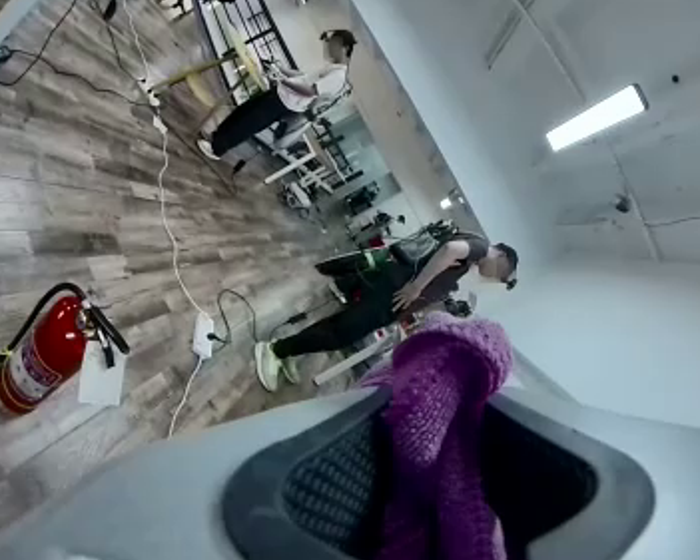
excess range of point (631, 150) relative to point (154, 335) - 2 ft.
camera depth of point (663, 379) - 4 ft.
shallower of point (669, 345) and point (270, 116) - Point (669, 345).
point (276, 291) camera range - 8 ft.
Euclidean point (154, 335)–point (631, 150) - 11 ft.
point (421, 26) camera range - 11 ft.
